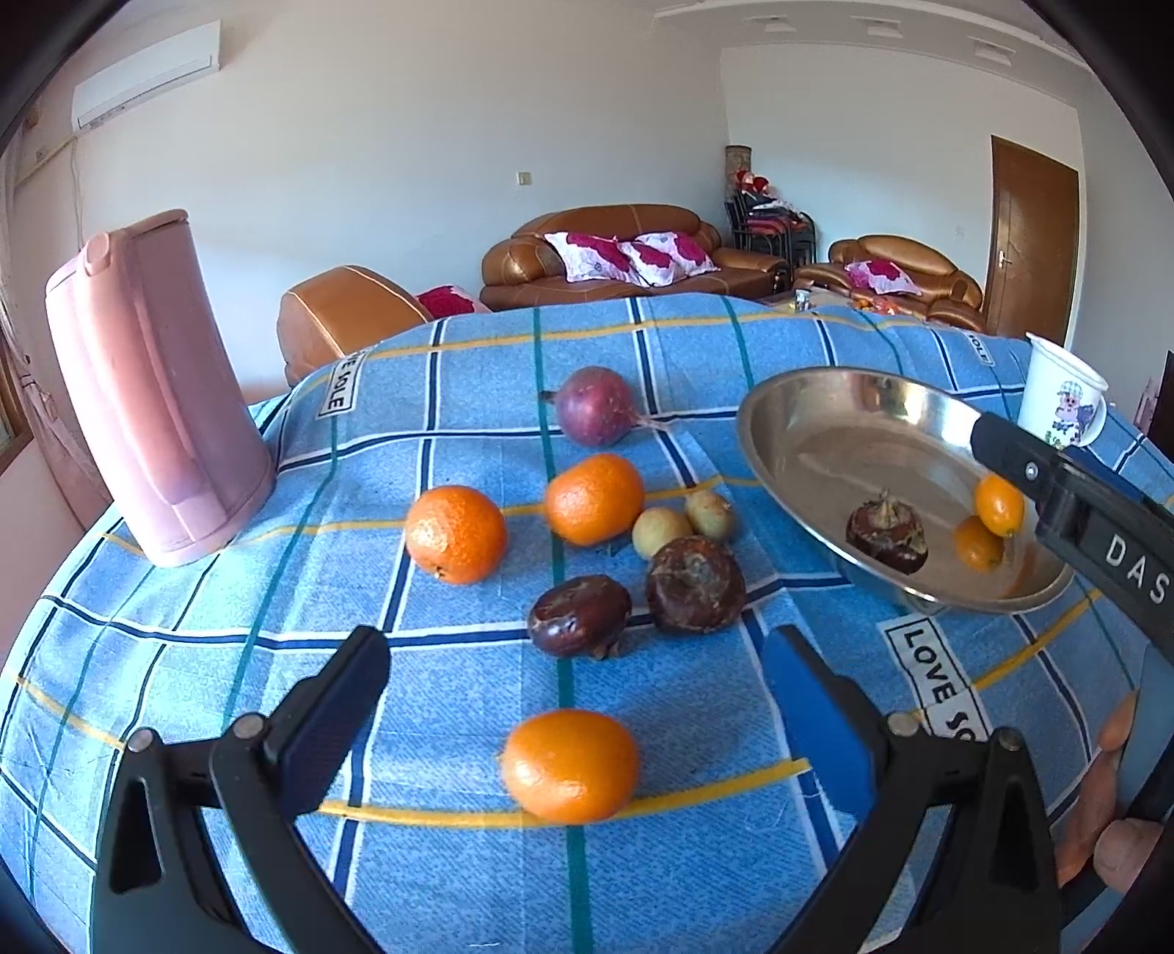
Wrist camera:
Q1. Measuring sideways from the steel bowl at pixel [829, 439], which edge of the frame, right or left, could a ruler reach in the shortest distance?
A1. Right

Q2. Would a student be correct in claiming the camera is closer to the orange at pixel [569, 763] than to the wrinkled dark-brown fruit at pixel [695, 577]?
A2. Yes

Q3. If you slide a card upward over the picture from the bottom, which of the wrinkled dark-brown fruit at pixel [695, 577] or the orange at pixel [569, 763] disappears sooner?
A3. The orange

Q4. In a depth map where nearer surfaces are rendered brighter, which of the wrinkled dark-brown fruit at pixel [695, 577] or the orange at pixel [569, 763] would appear darker?
A4. The wrinkled dark-brown fruit

